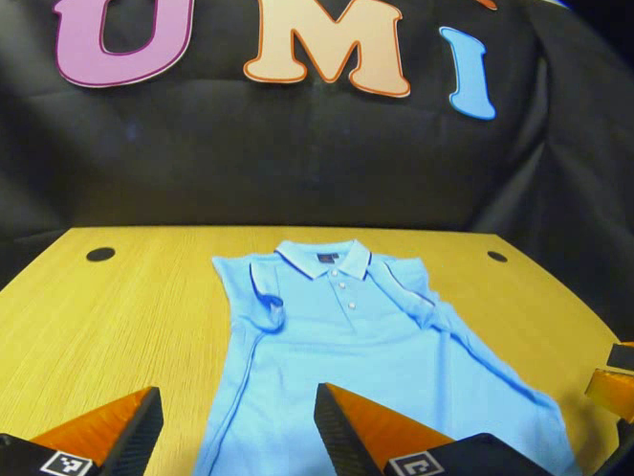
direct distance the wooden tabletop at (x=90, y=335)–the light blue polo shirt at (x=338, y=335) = 0.275 m
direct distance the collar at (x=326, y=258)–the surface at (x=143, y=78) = 0.473 m
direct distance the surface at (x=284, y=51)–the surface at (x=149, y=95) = 0.253 m
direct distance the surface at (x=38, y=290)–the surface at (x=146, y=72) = 0.439 m
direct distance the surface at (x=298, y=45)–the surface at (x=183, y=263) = 0.485 m
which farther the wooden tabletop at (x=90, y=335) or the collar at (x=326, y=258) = The collar
